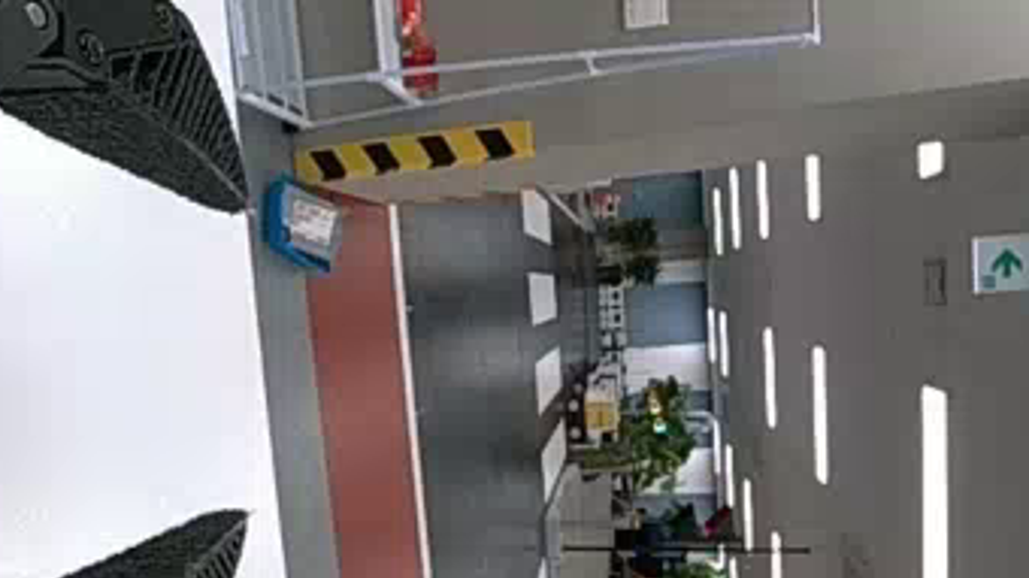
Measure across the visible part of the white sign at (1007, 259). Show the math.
Physical size ≈ 21.6 cm
Edges: (1006, 237), (1010, 292)
Size in pixels = √((1010 - 1006)² + (292 - 237)²) = 55 px
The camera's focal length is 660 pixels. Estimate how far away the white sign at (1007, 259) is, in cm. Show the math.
Depth = focal length · physical size / size in pixels = 660 · 21.6 / 55 = 259.2 cm
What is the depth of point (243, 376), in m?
0.503
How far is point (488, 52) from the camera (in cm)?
200.0
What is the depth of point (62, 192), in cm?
35.8
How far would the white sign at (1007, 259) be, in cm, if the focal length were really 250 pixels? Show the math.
Depth = focal length · physical size / size in pixels = 250 · 21.6 / 55 = 98.2 cm
